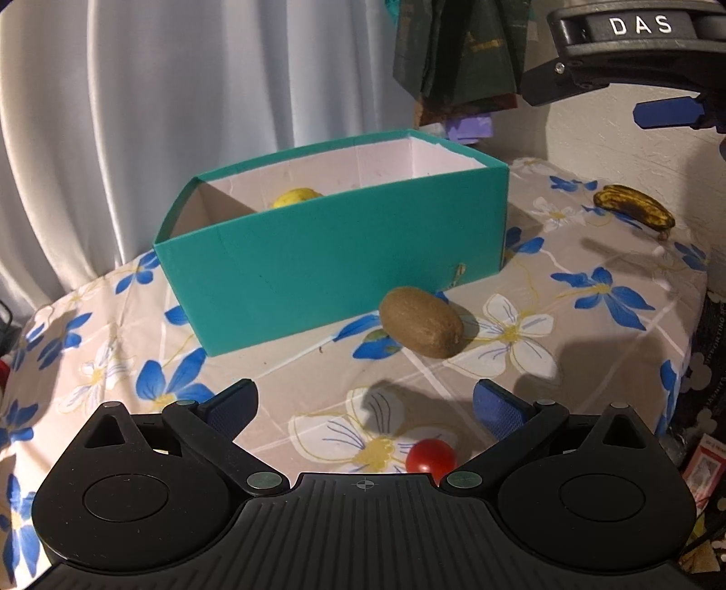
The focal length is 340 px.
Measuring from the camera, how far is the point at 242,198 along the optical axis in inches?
15.43

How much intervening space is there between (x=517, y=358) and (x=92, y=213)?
1.861 feet

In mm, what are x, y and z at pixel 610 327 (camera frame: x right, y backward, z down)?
(211, -233, 24)

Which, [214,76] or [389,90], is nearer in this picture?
[214,76]

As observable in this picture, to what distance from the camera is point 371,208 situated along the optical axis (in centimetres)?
23.3

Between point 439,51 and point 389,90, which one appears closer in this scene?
point 439,51

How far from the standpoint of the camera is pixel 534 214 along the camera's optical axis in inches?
16.06

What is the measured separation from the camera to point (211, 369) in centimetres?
25.4

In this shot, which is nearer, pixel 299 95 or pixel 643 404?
pixel 643 404

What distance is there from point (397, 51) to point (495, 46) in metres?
0.201

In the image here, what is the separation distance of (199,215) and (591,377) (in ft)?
1.366

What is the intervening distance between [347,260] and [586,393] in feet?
0.656

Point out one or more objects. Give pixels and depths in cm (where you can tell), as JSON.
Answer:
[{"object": "yellow pear", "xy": [297, 198]}, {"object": "teal box", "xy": [345, 268], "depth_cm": 25.5}, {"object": "blackened banana", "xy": [635, 210], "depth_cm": 37.2}, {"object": "brown kiwi", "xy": [422, 322], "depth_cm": 22.6}, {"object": "cherry tomato", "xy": [430, 457], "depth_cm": 16.1}]

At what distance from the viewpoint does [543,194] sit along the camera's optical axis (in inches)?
18.23

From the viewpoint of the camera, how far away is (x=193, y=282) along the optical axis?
0.223 meters

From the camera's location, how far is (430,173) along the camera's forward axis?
0.397 metres

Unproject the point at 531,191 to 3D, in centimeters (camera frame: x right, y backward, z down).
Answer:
(26.8, -47.4, -17.3)

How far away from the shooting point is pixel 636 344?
0.212 m
